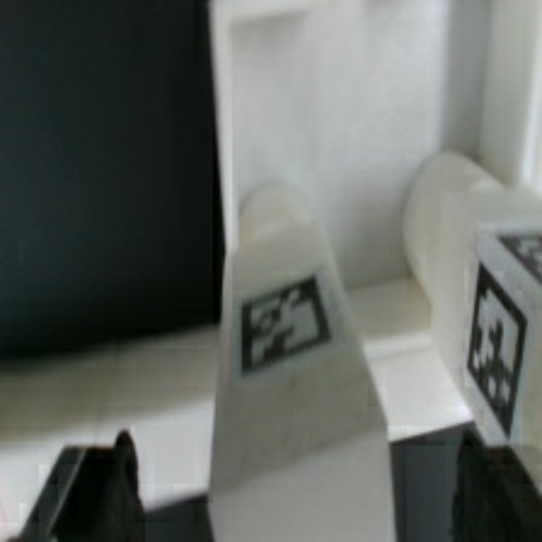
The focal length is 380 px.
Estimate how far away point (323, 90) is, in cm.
14.1
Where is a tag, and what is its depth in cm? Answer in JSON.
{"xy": [485, 267], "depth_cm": 10.6}
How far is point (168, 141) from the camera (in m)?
0.14
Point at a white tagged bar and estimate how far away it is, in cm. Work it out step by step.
Location: (296, 364)
Edge pixels: (221, 362), (366, 362)
Apparent span = 366 - 221 = 145 px
True span: about 3.2 cm
Depth = focal length * true span / apparent span = 380 * 3.2 / 145 = 8.4 cm
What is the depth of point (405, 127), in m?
0.15
